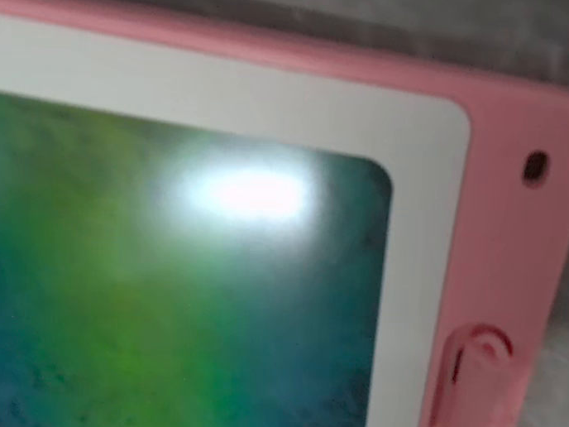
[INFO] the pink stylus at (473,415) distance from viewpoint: 8.6 cm
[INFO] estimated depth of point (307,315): 8.6 cm
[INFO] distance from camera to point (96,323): 9.6 cm
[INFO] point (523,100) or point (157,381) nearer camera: point (523,100)
